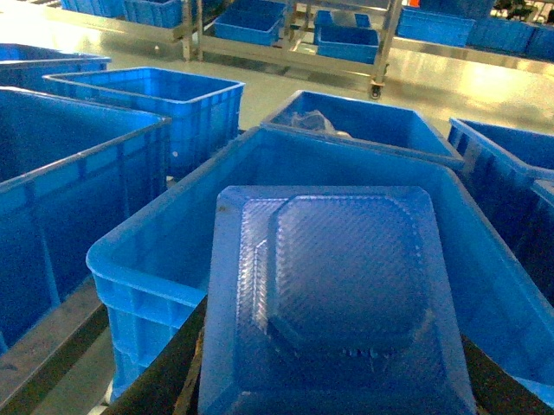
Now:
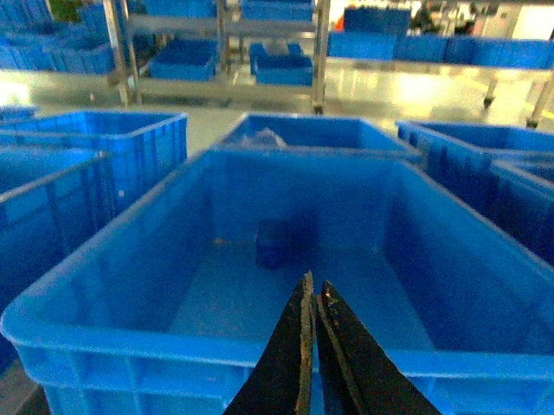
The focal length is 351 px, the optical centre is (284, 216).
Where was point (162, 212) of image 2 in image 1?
[210, 183]
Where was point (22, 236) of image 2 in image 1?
[95, 185]
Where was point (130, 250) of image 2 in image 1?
[181, 214]
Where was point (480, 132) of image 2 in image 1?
[539, 142]
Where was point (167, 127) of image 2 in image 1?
[223, 95]
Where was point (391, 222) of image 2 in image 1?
hidden
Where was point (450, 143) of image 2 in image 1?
[499, 153]
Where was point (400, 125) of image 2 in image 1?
[454, 123]
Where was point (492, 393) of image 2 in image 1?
hidden
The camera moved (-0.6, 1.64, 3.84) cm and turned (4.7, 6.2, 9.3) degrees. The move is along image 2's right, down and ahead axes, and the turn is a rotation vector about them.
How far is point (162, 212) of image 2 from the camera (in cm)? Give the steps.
In image 1: (210, 183)
Lens distortion: small
Without the rotation = (210, 183) rotated by (-4.7, -6.2, -9.3) degrees = (167, 227)
Disparity in y = 227 − 212 = 15 px
Pixels from centre = 227 − 216 = 11 px
Depth = (focal length × move down − pixels from centre × move ahead) / disparity = (351 × 1.64 − 11 × 3.84) / 15 = (575.64 − 42.24) / 15 = 533.4 / 15 = 35.6 cm
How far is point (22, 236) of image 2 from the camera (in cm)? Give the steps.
In image 1: (95, 185)
Lens distortion: small
Without the rotation = (95, 185) rotated by (-4.7, -6.2, -9.3) degrees = (43, 249)
Disparity in x = 43 − 22 = 21 px
Pixels from centre = 43 − 284 = -241 px
Depth = (focal length × move right − pixels from centre × move ahead) / disparity = (351 × (-0.6) − (-241) × 3.84) / 21 = (-210.6 − (-925.44)) / 21 = 714.84 / 21 = 34.0 cm
